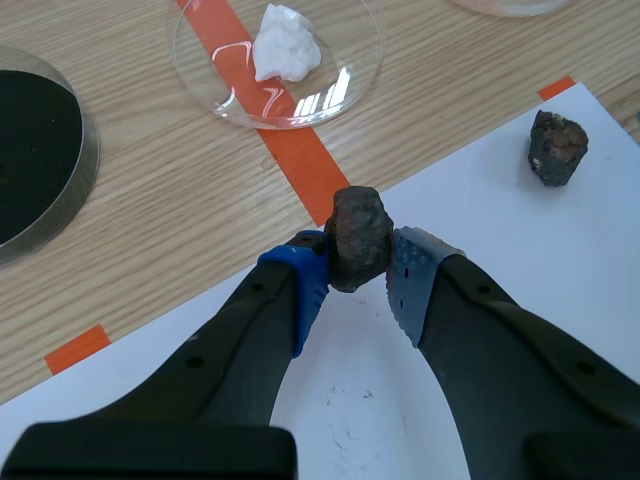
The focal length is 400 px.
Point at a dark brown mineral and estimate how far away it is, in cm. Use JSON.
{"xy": [357, 238], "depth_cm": 12.0}
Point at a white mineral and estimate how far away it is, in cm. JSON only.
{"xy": [284, 42], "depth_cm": 15.4}
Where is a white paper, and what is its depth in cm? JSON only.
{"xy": [520, 259], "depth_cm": 14.8}
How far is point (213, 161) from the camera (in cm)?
15.3
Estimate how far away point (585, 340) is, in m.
0.140
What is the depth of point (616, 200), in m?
0.158
